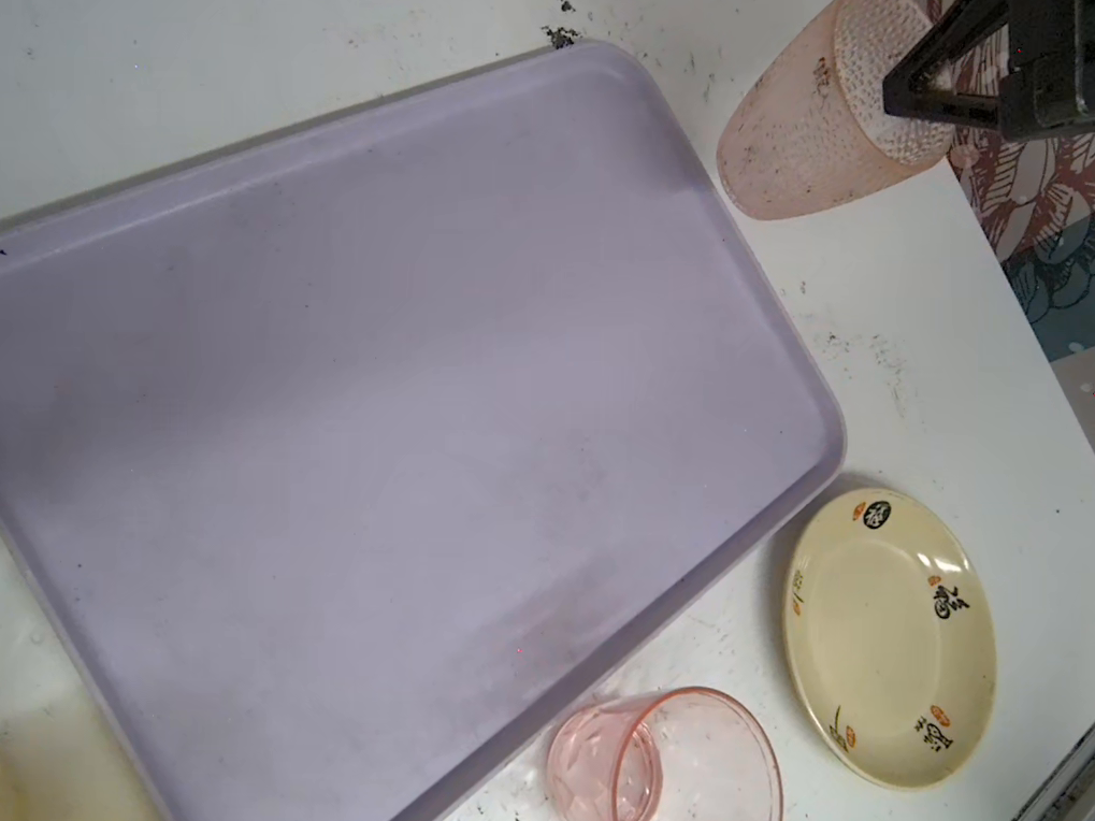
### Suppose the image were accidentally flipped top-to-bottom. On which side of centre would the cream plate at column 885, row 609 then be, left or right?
Right

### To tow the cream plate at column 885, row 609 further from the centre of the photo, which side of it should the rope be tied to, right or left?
Right

